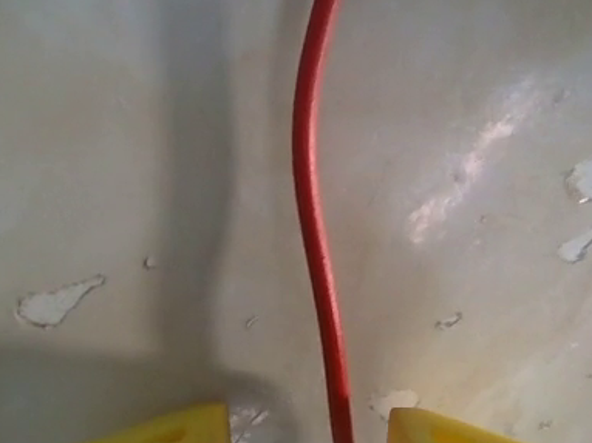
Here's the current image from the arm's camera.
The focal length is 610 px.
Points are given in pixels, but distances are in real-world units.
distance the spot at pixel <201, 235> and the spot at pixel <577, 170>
Approximately 5.7 centimetres.
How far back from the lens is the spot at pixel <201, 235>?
8.6 centimetres, roughly.
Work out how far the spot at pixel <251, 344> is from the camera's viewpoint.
It's about 9.2 centimetres away.
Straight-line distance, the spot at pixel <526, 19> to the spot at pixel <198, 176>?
Looks like 5.0 centimetres.
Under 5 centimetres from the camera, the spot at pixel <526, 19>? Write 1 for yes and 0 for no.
0
